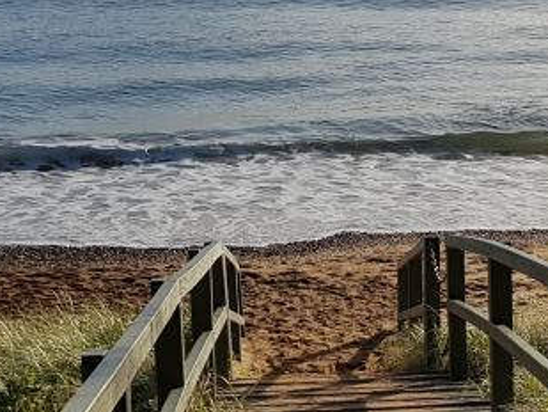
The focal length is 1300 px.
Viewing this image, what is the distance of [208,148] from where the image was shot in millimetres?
24514

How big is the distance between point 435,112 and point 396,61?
7.60 meters

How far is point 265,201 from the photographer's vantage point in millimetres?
20354

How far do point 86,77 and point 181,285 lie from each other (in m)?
28.6

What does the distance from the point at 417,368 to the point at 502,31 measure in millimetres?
32286

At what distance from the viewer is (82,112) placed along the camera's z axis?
93.3ft

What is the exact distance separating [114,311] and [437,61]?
24.8 metres

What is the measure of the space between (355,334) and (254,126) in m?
14.6

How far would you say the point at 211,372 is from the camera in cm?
711

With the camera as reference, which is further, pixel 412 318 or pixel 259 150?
pixel 259 150

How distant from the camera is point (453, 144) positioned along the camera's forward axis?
24.7 meters

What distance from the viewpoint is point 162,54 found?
120 ft

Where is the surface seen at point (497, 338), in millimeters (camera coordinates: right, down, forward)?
(1065, 629, 6140)

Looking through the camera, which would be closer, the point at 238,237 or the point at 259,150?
the point at 238,237

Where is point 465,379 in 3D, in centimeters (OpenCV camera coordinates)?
(120, 108, 807)

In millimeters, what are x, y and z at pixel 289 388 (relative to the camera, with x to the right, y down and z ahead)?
(100, 1121, 8000)

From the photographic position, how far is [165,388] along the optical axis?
179 inches

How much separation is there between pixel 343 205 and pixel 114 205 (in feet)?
11.7

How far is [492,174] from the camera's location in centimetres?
2211

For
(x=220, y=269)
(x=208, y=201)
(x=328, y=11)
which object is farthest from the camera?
(x=328, y=11)

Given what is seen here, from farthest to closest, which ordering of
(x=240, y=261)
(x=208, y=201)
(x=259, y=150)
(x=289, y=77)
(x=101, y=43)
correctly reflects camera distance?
(x=101, y=43) → (x=289, y=77) → (x=259, y=150) → (x=208, y=201) → (x=240, y=261)

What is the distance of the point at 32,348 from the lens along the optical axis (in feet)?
26.9

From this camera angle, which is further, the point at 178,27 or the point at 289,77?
the point at 178,27
